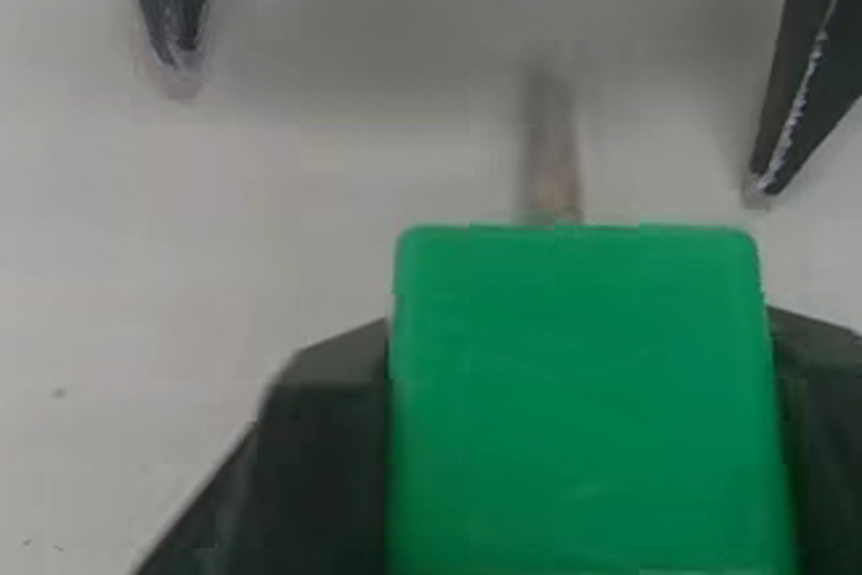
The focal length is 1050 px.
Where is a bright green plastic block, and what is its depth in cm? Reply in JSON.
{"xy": [590, 478], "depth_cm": 7.2}
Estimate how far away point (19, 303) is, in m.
0.110
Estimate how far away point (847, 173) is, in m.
0.123
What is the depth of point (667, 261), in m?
0.080
